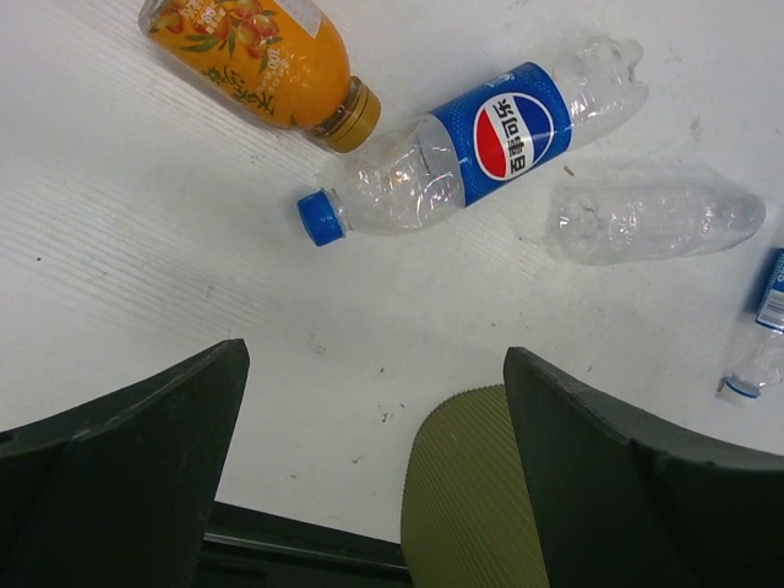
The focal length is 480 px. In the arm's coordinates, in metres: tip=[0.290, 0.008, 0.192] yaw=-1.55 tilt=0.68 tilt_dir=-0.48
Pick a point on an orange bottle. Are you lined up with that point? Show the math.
Orange bottle: pixel (262, 61)
Going straight down, the gripper lands at: (285, 247)
Error right in the image ≈ -0.014 m
Error up in the image ≈ 0.098 m
Image right, in the arm's axes = (cos(yaw), sin(yaw)) = (cos(-1.55), sin(-1.55)) = (0.021, -1.000)
Image up, in the arm's axes = (-sin(yaw), cos(yaw)) = (1.000, 0.021)
Move = error right × image right + error up × image up = -0.014 × (0.021, -1.000) + 0.098 × (1.000, 0.021) = (0.098, 0.016) m
New position = tip + move = (0.290, 0.008) + (0.098, 0.016) = (0.388, 0.024) m
Length of the move = √(0.098² + 0.016²) = 0.099 m
Lined up (within 0.02 m)? 0.099 ≥ 0.02, so no
